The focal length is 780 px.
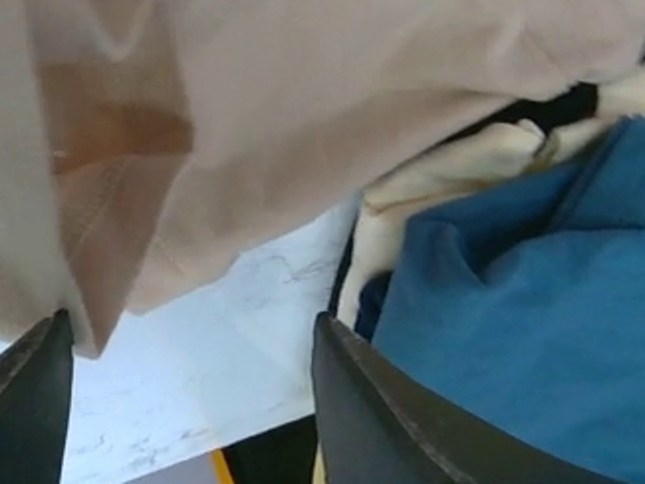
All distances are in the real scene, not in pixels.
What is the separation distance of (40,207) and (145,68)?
42 millimetres

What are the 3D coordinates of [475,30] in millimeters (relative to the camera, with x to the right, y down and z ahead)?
(44, -62, 235)

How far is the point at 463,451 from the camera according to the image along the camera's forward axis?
0.280 ft

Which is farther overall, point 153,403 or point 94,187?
point 153,403

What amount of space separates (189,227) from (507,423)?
0.152 meters

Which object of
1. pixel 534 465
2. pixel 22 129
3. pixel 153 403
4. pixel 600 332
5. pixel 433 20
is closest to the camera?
pixel 534 465

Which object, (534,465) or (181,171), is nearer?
(534,465)

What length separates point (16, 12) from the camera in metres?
0.132

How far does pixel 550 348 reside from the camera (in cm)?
26.6

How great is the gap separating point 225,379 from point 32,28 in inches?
10.39

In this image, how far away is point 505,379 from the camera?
0.266 metres

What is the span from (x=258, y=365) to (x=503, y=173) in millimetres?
184

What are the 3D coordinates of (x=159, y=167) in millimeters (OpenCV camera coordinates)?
(-37, -17, 174)

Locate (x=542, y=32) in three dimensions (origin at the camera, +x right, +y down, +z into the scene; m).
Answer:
(0.064, -0.062, 0.241)

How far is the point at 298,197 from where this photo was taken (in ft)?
0.770

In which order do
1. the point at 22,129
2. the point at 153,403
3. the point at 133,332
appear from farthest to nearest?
the point at 153,403, the point at 133,332, the point at 22,129

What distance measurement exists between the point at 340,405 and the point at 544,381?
19.1 cm

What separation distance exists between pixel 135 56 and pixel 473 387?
0.156 meters

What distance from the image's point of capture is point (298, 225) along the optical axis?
0.238m

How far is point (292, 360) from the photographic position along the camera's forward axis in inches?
15.71

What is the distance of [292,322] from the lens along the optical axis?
1.190 ft

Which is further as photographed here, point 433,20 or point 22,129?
point 433,20

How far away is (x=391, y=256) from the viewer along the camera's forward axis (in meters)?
0.263
